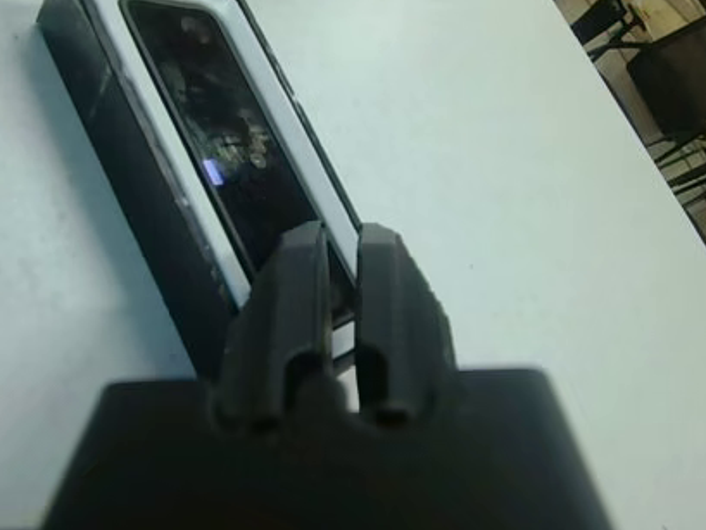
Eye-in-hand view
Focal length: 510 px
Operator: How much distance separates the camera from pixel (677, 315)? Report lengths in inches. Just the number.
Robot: 15.1
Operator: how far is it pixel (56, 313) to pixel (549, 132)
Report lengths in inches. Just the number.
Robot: 14.1
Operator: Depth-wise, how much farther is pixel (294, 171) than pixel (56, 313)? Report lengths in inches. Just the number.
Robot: 1.3
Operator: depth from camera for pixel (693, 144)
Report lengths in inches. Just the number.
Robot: 92.4
